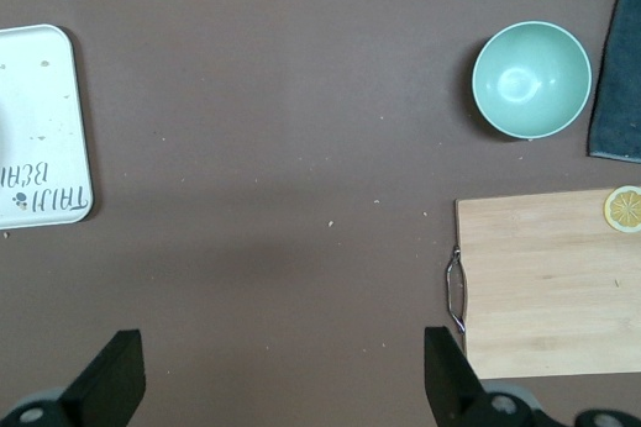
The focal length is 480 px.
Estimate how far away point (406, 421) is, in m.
0.644
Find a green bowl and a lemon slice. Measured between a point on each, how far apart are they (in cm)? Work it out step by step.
Green bowl: at (531, 73), depth ≈ 58.3 cm
Lemon slice: at (630, 204), depth ≈ 58.6 cm
Difference in the image plane ≈ 20.3 cm
Depth difference = 58.6 − 58.3 = 0.3 cm
Distance = √(difference in the image plane² + depth difference²) = √(20.3² + 0.3²) = 20.3 cm
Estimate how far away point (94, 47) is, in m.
0.633
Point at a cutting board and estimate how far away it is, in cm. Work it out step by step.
Location: (565, 286)
Edges: (571, 193), (582, 372)
Span in pixels = √((582 − 571)² + (372 − 193)²) = 179 px
Physical span ≈ 23.4 cm
Depth = focal length × physical span ÷ span in pixels = 480 × 23.4 ÷ 179 = 62.7 cm
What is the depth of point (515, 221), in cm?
59.8
